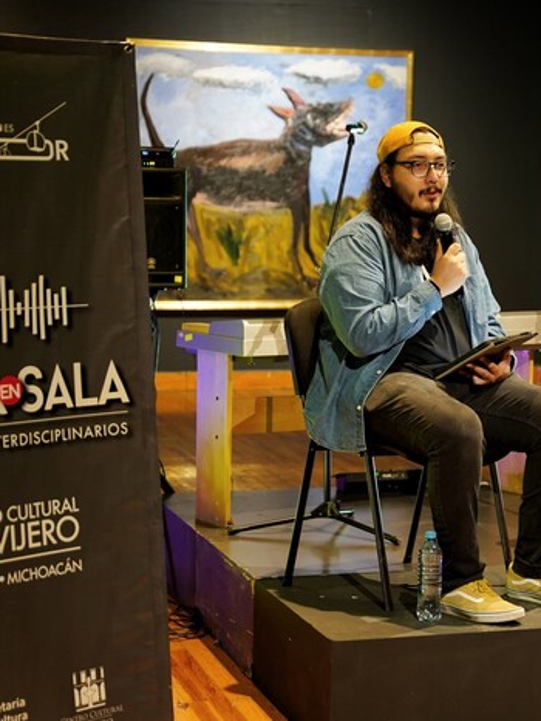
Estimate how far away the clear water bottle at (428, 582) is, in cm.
342.2
